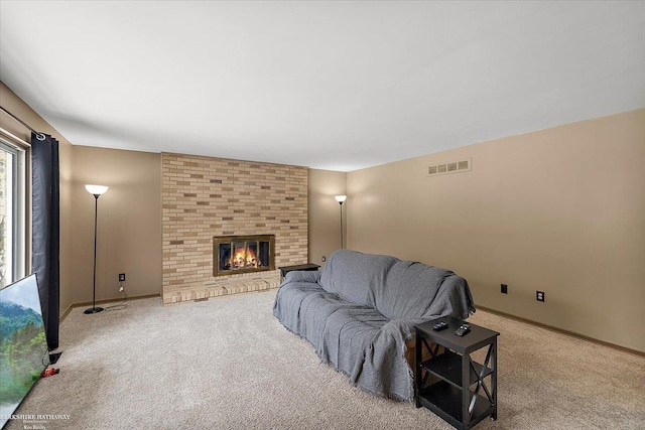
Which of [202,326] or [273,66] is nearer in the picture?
[273,66]

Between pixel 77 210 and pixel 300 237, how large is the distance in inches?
138

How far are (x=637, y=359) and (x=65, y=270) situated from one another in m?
6.27

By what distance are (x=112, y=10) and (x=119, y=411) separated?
238 centimetres

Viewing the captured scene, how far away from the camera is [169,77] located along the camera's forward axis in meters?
2.03

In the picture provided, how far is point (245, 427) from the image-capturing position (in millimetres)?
1712

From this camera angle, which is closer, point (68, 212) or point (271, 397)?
point (271, 397)

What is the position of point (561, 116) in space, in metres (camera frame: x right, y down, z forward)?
(2.40, -0.99, 2.81)

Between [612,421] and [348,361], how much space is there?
1671mm

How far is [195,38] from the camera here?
5.21ft

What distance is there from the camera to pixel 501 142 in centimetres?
359

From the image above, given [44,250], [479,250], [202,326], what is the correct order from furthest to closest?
[479,250] > [202,326] > [44,250]

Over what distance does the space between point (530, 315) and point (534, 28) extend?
10.3 feet

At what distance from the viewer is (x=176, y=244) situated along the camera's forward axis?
452cm

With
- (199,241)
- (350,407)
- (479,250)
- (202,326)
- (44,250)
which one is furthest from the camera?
(199,241)

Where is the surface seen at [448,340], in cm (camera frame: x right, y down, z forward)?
(77, 77, 171)

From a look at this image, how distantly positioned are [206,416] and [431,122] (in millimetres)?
3221

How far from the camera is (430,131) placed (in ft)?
10.9

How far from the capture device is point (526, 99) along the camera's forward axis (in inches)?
94.7

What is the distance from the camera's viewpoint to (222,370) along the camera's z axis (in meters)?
2.35

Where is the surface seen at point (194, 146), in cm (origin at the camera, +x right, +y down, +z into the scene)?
(-186, -99, 406)

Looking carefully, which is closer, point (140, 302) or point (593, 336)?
point (593, 336)

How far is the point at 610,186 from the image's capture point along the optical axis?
2756 mm
